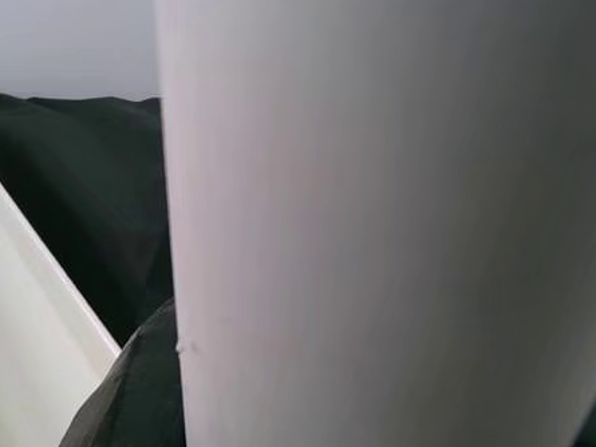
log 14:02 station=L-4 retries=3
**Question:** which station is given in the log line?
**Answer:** station L-4

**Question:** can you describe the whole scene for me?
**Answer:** a smooth, pale grey surface fills most of the view, very close to the camera and a bit blurry. to the left there's some dark greenish-black material and a slanted off-white panel or edge. the top left corner is a plain light grey.

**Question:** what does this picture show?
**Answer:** it's a close-up of a plain pale grey surface blocking most of the view, with dark material and a slanted off-white piece on the left.

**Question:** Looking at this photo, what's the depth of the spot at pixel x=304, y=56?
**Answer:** That's 4.4 centimeters.

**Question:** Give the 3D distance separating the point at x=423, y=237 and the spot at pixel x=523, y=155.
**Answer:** It comes to 1.0 centimeters.

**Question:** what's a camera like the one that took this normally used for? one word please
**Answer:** seeing

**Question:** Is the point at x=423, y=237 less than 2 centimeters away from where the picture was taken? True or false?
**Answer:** False

